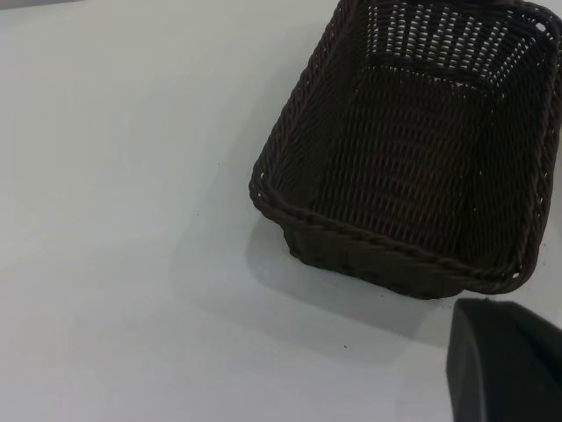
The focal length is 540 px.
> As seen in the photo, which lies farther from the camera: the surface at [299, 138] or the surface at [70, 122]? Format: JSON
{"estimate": "surface at [70, 122]"}
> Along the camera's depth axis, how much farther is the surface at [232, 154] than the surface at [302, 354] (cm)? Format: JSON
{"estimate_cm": 11.0}
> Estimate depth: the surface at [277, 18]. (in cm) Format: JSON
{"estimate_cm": 64.1}
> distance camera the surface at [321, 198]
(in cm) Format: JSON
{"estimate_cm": 49.3}
